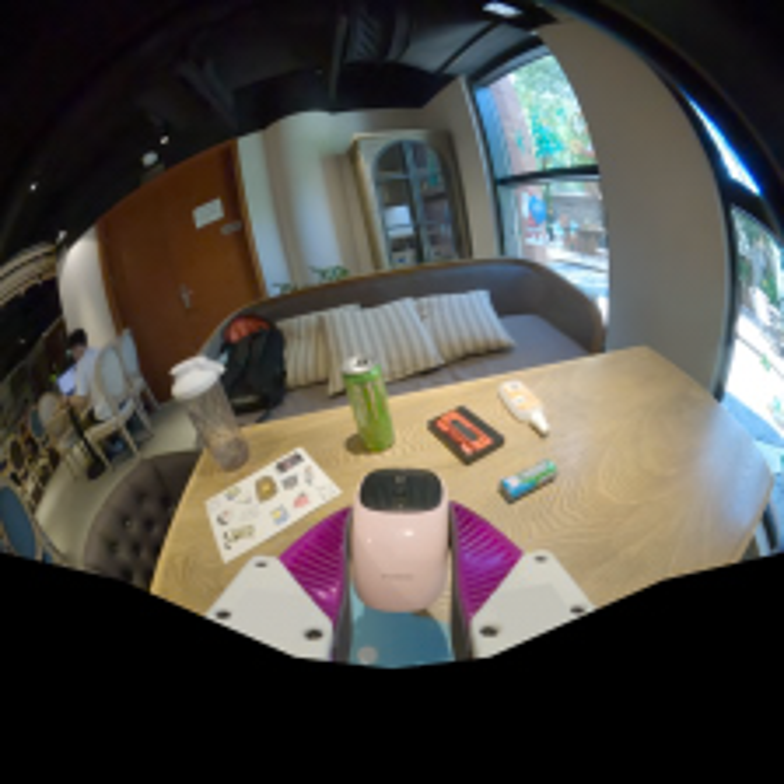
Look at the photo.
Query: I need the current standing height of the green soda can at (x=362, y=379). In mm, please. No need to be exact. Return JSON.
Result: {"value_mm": 151}
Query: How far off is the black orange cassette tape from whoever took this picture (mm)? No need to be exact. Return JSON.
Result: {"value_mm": 482}
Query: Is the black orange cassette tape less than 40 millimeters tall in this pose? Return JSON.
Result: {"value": true}
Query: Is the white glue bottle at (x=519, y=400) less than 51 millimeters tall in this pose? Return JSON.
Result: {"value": true}
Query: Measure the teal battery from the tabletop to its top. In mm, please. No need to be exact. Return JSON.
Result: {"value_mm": 23}
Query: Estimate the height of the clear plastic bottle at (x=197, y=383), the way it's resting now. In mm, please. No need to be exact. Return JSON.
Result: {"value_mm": 207}
